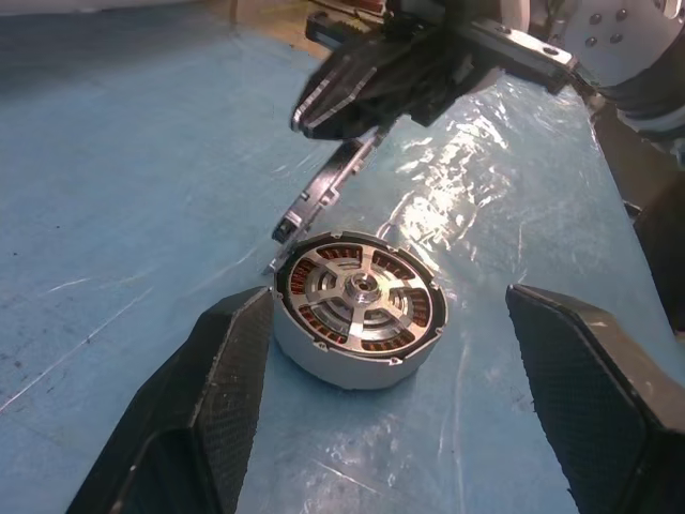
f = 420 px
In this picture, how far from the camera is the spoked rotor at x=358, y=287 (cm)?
Roughly 21.8 centimetres.
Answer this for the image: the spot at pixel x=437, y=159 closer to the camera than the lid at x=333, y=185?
No.
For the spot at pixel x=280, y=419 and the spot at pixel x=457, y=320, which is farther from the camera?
The spot at pixel x=457, y=320.
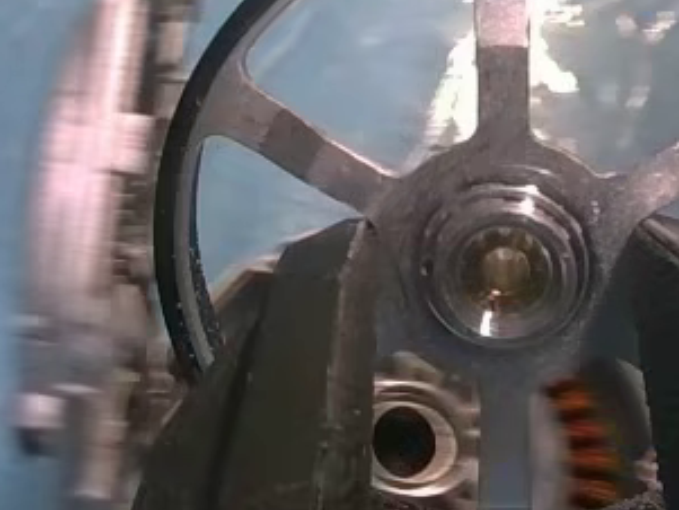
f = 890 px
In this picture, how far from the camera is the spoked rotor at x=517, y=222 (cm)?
Roughly 9.5 centimetres.
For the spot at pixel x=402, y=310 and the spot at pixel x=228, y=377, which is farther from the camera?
The spot at pixel x=402, y=310.
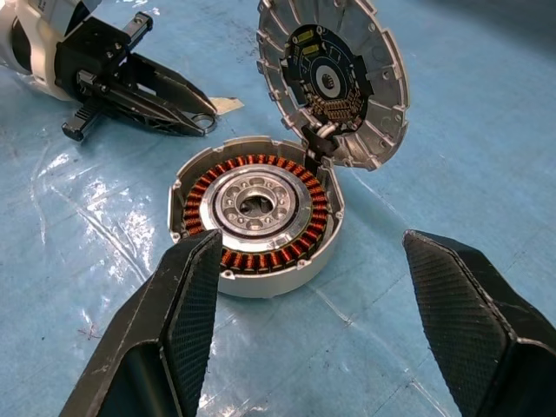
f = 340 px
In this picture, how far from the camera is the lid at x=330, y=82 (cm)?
Roughly 16.4 centimetres.
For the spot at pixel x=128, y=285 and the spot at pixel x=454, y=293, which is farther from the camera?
The spot at pixel x=128, y=285.
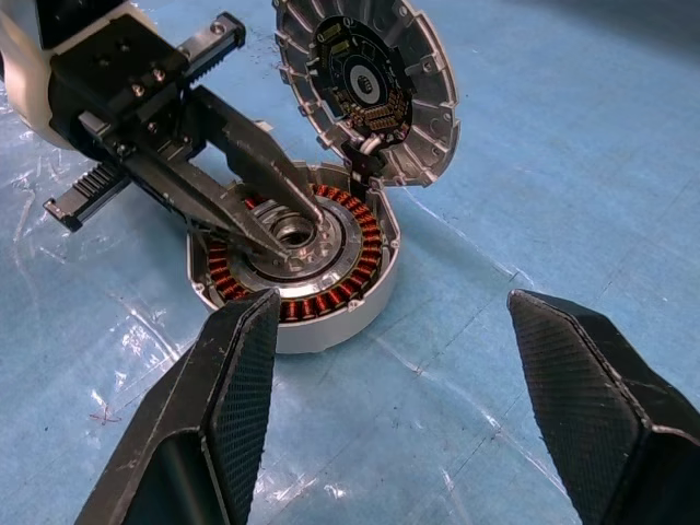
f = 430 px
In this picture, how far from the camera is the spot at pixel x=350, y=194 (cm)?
Roughly 20.9 centimetres.
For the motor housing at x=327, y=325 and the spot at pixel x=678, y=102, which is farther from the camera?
The spot at pixel x=678, y=102.
